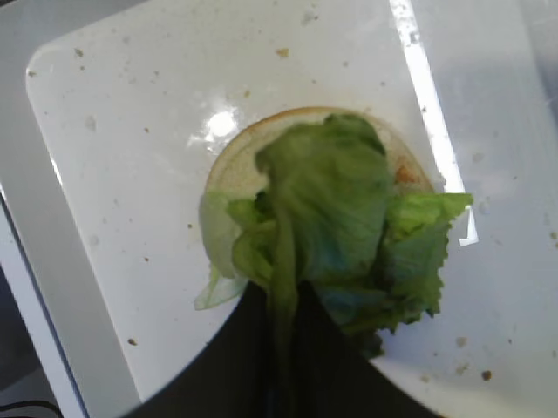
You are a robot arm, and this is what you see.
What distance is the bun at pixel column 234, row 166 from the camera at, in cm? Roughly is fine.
17 centimetres.
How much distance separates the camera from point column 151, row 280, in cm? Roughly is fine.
20 centimetres.
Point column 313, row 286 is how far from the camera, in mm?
116 millimetres.
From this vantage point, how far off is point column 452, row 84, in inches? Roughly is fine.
6 inches.
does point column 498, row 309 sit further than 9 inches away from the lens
No.
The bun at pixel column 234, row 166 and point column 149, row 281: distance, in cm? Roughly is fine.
7 centimetres.
